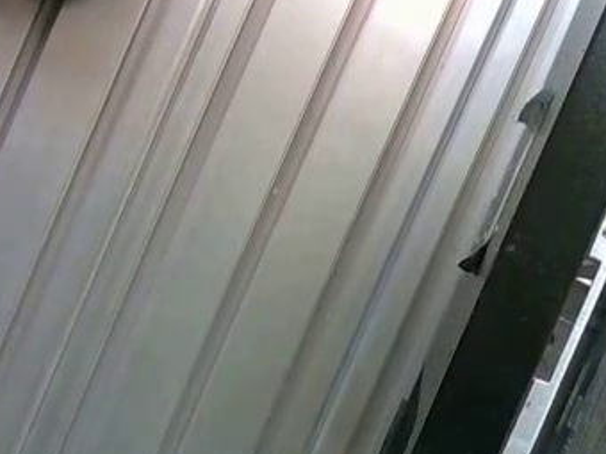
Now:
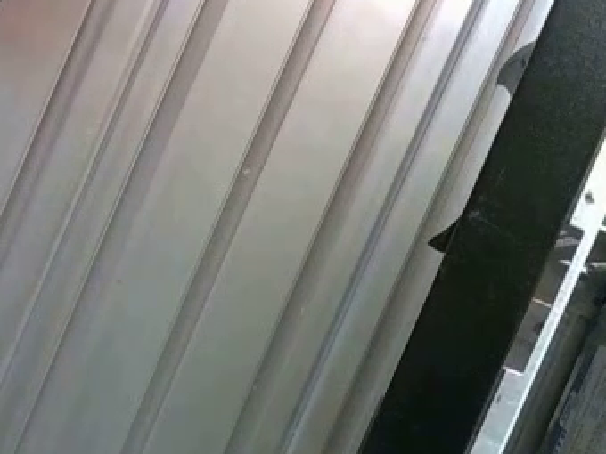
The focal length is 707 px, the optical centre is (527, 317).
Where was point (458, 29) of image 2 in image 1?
[475, 56]
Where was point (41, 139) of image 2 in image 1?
[87, 160]
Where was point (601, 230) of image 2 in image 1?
out of view
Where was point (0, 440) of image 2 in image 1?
[46, 440]
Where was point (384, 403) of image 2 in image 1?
[432, 408]
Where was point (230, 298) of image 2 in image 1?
[261, 307]
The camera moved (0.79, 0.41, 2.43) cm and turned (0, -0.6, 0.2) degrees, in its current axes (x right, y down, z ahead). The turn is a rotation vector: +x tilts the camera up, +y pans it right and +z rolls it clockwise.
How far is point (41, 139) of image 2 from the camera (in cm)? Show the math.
In image 1: (87, 160)
Lens distortion: too large to triangulate
Depth by eye ≈ 28.9 cm
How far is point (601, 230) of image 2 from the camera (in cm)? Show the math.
In image 1: out of view, so can't triangulate
Depth by eye ≈ 15.4 cm
